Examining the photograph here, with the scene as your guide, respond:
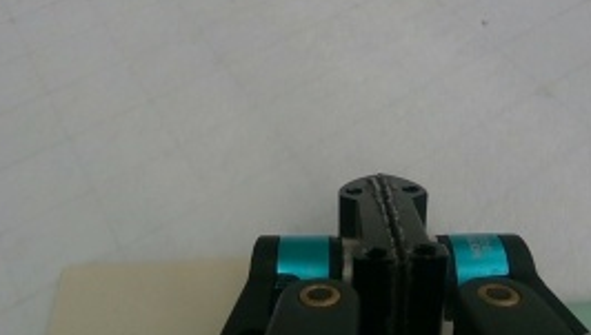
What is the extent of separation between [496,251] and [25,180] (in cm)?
12.1

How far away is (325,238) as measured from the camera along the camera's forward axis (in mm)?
87

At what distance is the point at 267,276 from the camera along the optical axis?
8.3 cm

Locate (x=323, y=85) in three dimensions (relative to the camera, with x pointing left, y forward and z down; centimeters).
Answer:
(-0.8, 14.5, -2.4)

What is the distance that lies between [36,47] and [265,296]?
0.421ft

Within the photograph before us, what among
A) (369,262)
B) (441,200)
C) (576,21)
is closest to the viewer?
(369,262)

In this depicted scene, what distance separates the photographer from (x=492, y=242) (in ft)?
0.27

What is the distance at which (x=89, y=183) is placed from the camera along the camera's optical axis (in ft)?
0.43

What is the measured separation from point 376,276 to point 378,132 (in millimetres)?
67

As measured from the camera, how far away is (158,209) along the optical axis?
0.13 m

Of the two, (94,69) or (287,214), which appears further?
(94,69)

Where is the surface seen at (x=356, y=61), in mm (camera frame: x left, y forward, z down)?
(-19, 149, -32)

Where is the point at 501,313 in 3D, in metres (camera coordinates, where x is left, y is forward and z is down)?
(-0.028, 0.063, 0.020)

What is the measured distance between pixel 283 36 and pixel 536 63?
78 millimetres

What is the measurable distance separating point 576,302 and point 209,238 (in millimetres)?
88

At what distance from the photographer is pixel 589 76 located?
0.455 ft

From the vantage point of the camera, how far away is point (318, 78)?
5.75 inches

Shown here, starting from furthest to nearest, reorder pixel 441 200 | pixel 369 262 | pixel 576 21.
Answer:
pixel 576 21, pixel 441 200, pixel 369 262

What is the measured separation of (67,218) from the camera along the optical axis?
0.416 feet

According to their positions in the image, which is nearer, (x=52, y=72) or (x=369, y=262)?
(x=369, y=262)

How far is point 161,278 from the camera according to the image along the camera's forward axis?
11.5 cm

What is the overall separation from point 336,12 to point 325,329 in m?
0.12
